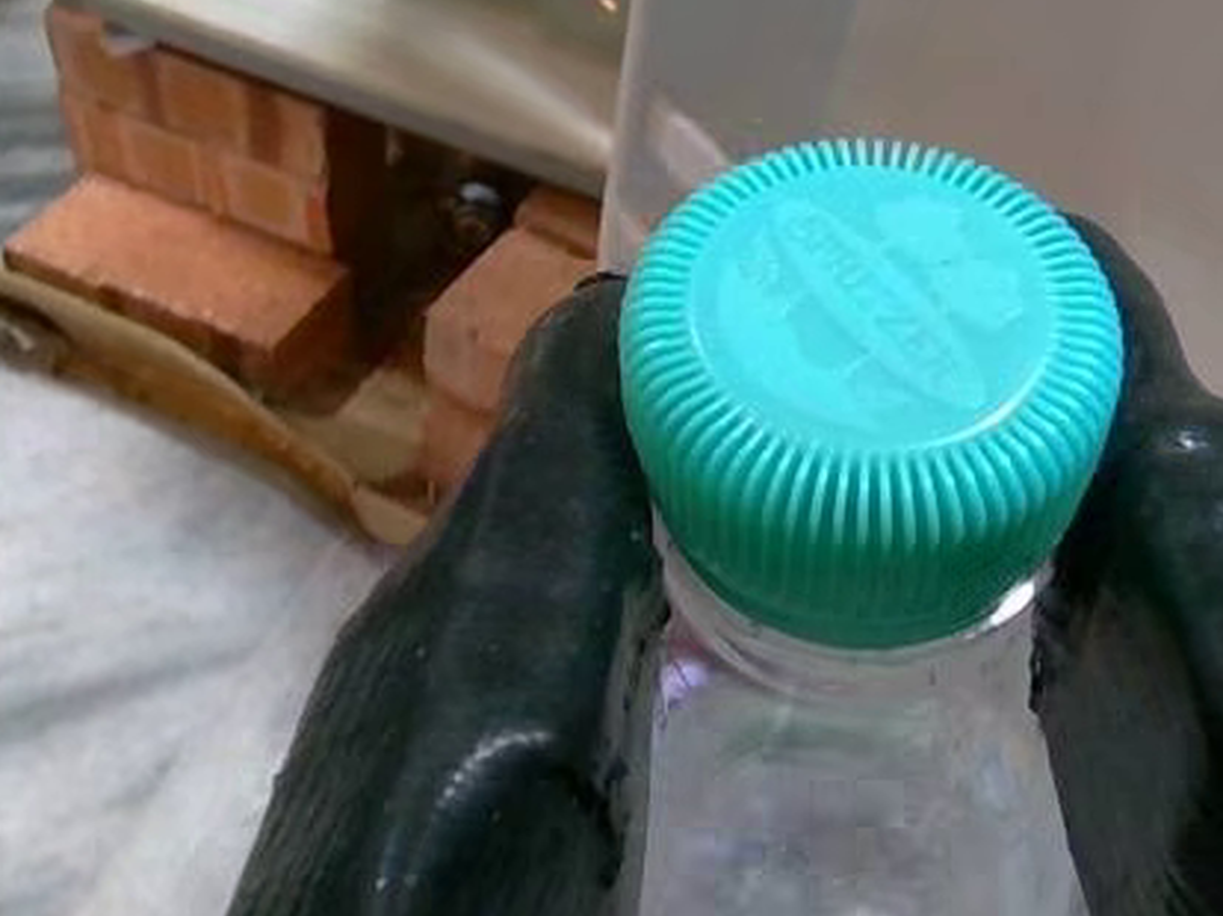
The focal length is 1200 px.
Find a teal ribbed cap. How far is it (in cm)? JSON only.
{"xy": [869, 338], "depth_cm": 7.2}
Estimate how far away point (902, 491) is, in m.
0.066
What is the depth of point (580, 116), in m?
0.708
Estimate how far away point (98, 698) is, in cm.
67.1
